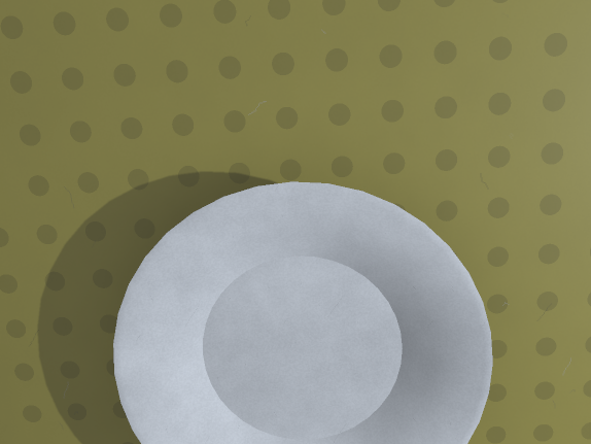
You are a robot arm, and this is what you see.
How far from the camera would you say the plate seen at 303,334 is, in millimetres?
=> 242
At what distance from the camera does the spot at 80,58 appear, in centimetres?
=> 22.1
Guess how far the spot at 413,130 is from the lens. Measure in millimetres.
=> 224
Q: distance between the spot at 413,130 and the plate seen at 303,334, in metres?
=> 0.093
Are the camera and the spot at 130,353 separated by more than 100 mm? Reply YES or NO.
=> YES
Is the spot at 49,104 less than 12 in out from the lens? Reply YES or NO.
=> YES
